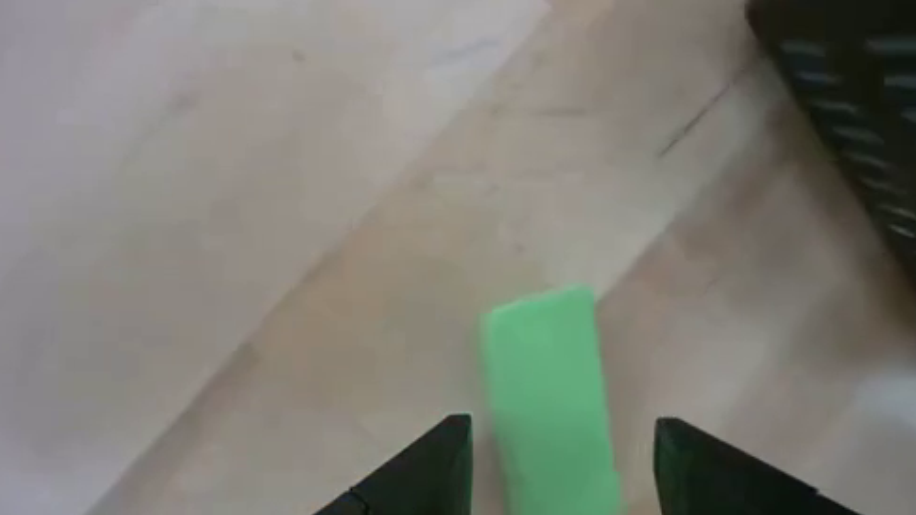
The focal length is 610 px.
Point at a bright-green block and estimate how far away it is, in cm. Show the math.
Location: (547, 393)
Edges: (494, 426), (606, 410)
Size in the image = √((606 - 494)² + (426 - 410)²) = 113 px
Real size ≈ 2.3 cm
Distance = focal length · real size / size in the image = 610 · 2.3 / 113 = 12.4 cm
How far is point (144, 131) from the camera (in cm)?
9.3
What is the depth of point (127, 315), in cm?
10.0
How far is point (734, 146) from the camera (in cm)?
12.7
